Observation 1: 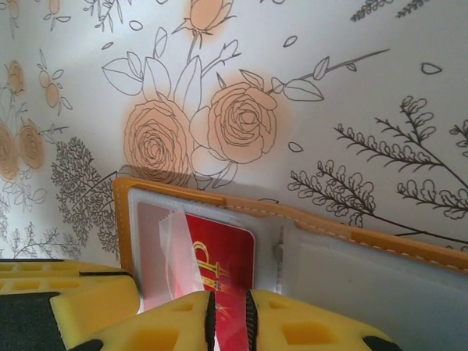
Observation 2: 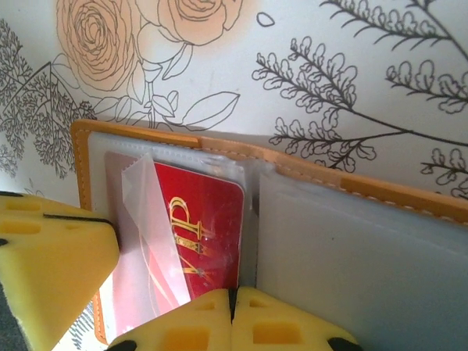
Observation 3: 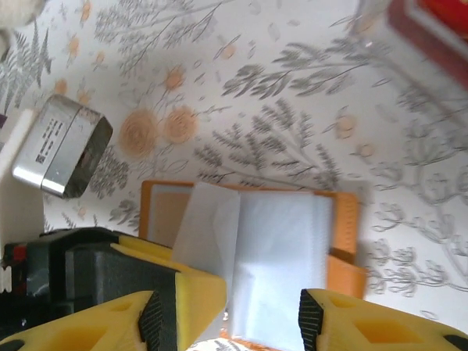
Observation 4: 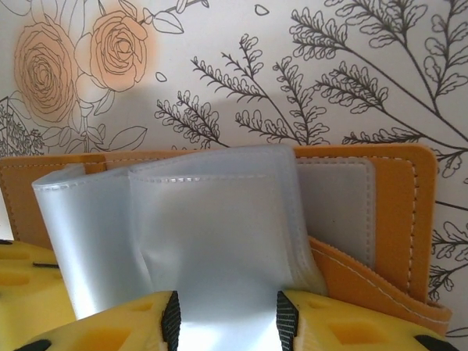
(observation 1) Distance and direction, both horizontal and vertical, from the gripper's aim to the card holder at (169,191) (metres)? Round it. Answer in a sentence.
Move 0.02 m left and 0.02 m up to align with the card holder at (169,191).

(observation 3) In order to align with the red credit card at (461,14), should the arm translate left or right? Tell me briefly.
My answer: right.

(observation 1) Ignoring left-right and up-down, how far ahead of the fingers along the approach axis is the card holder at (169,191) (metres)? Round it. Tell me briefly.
About 0.04 m, forward only.

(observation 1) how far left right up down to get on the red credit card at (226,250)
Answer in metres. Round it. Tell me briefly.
0.00 m left and 0.01 m up.

